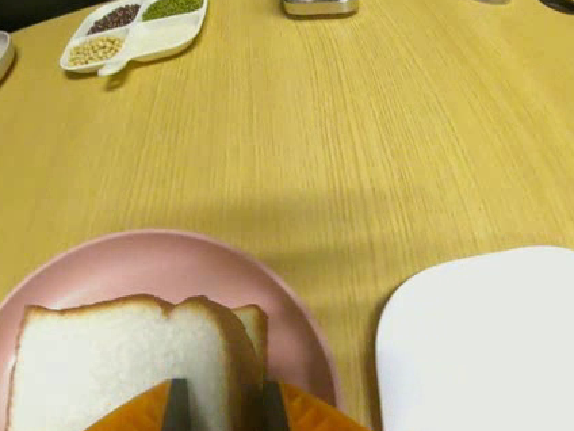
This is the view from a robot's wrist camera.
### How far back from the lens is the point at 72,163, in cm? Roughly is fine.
I'd say 32 cm.

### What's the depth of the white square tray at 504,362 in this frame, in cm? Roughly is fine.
Roughly 19 cm.

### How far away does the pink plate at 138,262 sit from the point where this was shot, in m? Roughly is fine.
0.24 m.

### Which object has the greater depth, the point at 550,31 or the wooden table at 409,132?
The more distant is the point at 550,31.

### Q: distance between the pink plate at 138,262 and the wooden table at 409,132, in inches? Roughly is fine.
8 in

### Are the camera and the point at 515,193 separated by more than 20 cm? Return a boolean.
true

